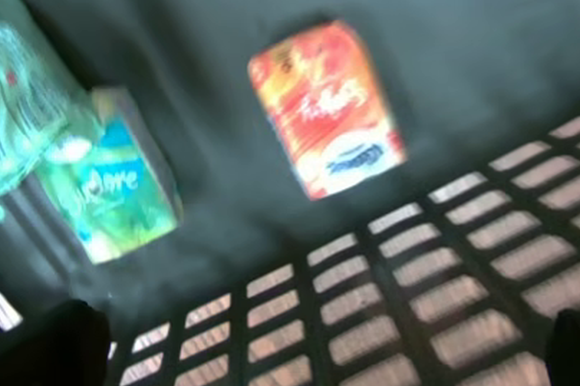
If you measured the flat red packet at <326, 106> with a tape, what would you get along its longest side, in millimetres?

76 millimetres

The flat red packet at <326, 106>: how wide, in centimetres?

5.4 centimetres

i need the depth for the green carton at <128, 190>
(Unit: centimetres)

22.0 centimetres

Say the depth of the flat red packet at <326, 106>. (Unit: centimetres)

21.9 centimetres

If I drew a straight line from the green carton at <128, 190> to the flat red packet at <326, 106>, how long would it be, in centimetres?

10.1 centimetres

